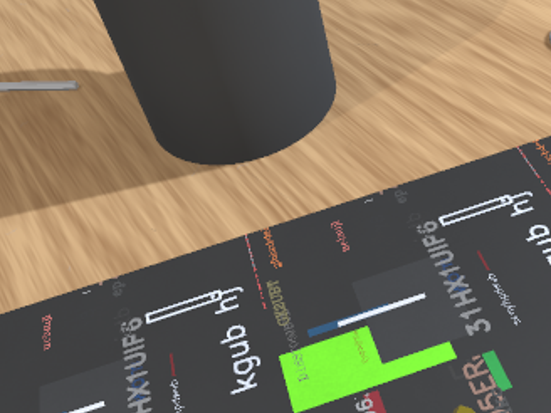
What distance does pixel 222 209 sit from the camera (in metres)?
0.257

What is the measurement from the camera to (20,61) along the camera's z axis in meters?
0.352

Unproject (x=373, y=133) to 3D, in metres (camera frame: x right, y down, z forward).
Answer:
(0.034, -0.025, 0.266)

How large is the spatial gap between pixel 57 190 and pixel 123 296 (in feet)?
0.278

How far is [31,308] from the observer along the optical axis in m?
0.217

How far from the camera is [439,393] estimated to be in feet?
0.556

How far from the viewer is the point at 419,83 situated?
0.916ft

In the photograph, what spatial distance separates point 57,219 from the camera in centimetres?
27.2

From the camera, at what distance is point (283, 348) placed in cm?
18.8

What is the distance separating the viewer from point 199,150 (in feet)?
0.884

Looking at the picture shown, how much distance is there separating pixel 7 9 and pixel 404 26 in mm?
201

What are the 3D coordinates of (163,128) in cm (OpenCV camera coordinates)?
(-3.8, -2.7, 27.1)

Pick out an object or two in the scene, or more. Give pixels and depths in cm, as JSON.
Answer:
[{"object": "mug", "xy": [209, 19], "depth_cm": 23.1}, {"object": "book", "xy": [422, 303], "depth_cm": 18.7}]
